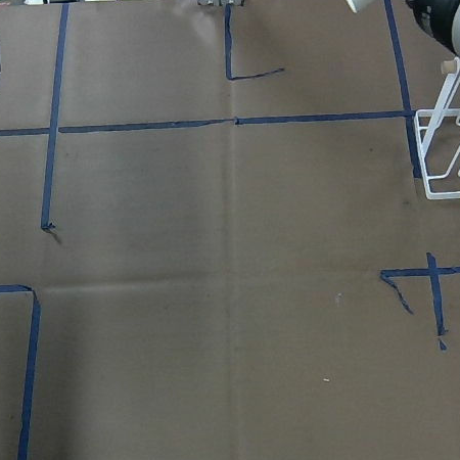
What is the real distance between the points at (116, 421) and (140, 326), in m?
0.12
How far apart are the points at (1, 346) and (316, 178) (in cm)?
45.4
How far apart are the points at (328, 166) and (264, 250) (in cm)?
15.2
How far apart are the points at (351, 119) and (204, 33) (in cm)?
25.8
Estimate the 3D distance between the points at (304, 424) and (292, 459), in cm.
4.1
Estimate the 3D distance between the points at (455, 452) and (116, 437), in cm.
37.8
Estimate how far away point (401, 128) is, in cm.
96.0
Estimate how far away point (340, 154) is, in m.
0.95
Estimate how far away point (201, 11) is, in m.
1.06
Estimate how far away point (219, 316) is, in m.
0.87
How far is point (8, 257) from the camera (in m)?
0.91
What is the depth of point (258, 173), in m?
0.95
